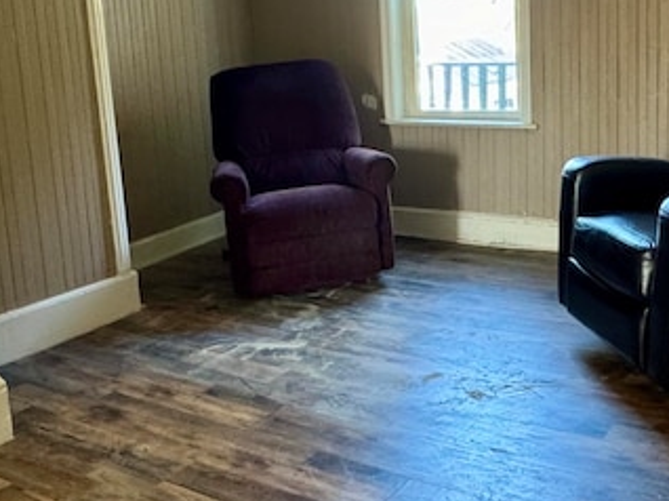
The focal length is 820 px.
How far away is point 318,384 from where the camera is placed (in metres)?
2.87

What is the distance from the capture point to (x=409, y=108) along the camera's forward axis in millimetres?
4542

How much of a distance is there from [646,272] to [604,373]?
44 cm

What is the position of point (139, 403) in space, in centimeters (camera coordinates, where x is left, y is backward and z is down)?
(64, -286, 50)

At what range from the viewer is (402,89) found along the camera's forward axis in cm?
451

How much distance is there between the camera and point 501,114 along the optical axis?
4213 millimetres

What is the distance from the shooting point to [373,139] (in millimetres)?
4691

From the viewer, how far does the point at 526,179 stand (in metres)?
4.16

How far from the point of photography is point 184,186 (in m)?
4.67

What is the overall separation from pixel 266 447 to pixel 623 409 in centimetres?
109

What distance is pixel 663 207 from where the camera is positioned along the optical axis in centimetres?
240

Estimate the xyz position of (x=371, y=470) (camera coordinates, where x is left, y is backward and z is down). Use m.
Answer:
(-0.11, -2.31, 0.59)

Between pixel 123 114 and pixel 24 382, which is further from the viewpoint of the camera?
pixel 123 114

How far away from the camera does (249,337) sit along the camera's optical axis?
11.0ft

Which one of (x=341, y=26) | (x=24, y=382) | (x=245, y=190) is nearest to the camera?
(x=24, y=382)

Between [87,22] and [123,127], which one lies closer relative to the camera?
[87,22]

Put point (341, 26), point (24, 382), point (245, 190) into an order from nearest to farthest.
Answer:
point (24, 382) → point (245, 190) → point (341, 26)

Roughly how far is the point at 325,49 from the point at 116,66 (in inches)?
46.9

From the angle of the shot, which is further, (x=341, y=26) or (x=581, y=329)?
(x=341, y=26)

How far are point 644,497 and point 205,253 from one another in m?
3.00

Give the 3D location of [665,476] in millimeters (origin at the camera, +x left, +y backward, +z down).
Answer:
(-865, -2152, 584)

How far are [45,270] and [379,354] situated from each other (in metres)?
1.43

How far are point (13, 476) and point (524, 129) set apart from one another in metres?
2.78
